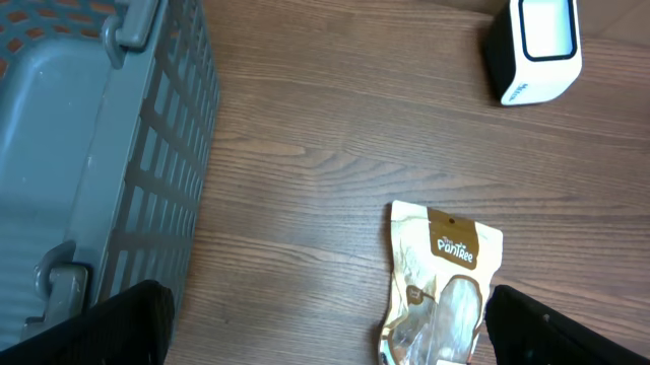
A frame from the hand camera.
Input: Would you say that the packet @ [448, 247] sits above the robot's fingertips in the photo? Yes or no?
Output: Yes
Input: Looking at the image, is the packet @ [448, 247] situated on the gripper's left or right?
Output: Right
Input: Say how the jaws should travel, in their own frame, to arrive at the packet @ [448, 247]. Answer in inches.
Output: Right: 5.5 in, down: 6.3 in and forward: 9.2 in
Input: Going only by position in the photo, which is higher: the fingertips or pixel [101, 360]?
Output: The fingertips
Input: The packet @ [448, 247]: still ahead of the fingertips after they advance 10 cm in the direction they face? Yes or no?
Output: Yes
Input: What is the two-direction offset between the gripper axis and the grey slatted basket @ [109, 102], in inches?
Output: Left: 4.1 in and up: 1.5 in
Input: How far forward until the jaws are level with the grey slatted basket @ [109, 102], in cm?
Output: About 8.8 cm
